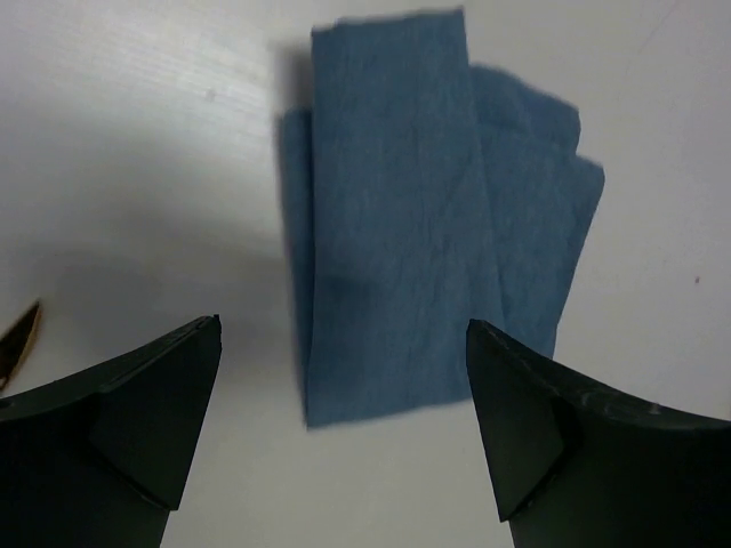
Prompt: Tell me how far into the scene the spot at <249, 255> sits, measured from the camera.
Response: ~0.220 meters

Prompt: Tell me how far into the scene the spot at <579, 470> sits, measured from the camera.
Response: ~0.072 meters

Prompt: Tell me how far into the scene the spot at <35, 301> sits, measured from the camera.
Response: ~0.189 meters

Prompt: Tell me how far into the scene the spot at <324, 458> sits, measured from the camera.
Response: ~0.272 meters

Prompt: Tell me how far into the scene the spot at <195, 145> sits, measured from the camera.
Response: ~0.197 meters

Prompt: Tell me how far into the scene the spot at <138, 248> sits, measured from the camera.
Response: ~0.199 meters

